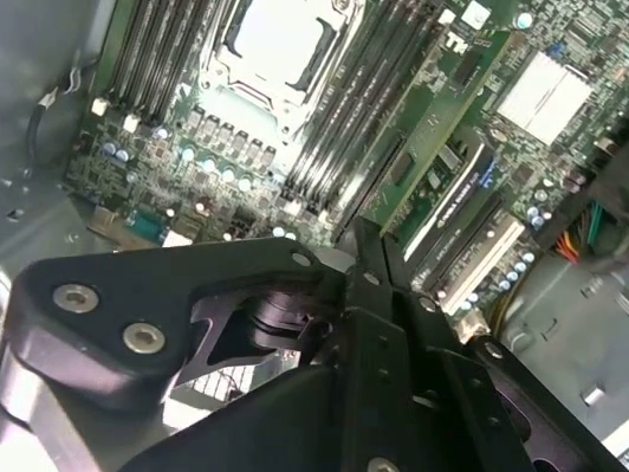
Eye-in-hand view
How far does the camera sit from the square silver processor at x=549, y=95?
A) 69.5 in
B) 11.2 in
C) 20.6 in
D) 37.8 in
B
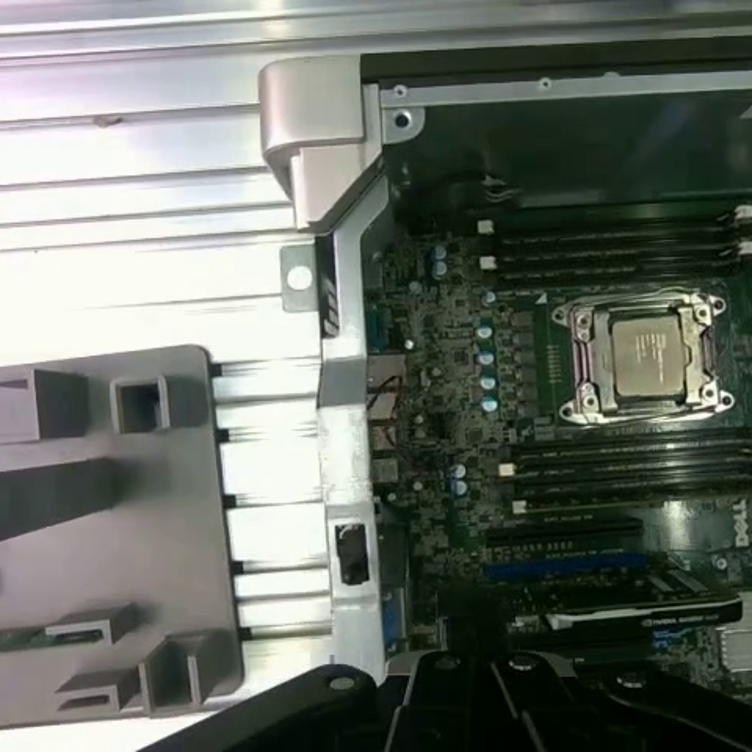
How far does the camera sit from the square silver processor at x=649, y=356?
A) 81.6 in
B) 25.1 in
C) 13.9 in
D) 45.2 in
C
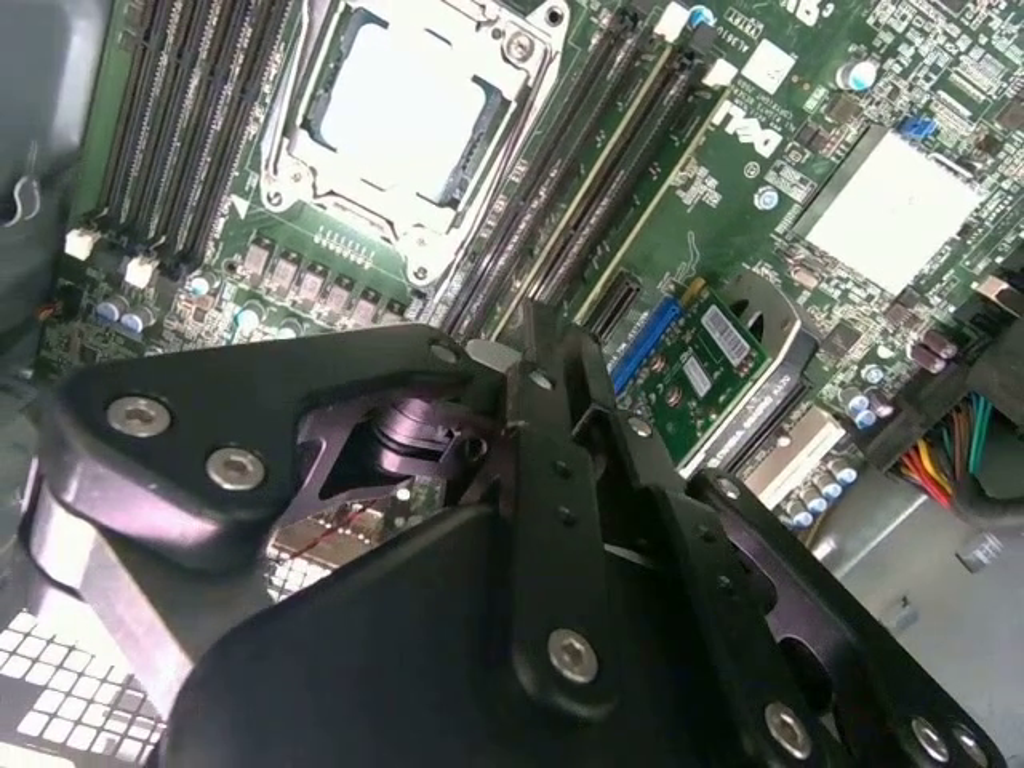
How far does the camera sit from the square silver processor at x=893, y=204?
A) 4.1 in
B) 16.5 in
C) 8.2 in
C
